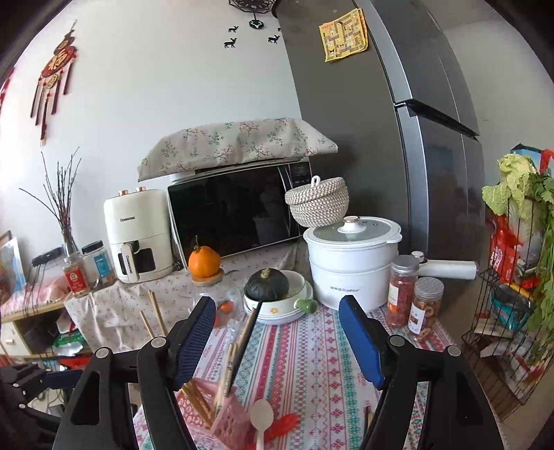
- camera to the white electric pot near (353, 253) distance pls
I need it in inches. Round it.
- 16 inches
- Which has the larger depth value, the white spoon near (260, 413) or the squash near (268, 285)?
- the squash
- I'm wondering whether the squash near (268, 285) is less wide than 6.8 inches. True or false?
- true
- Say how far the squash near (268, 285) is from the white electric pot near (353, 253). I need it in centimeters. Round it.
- 20 centimeters
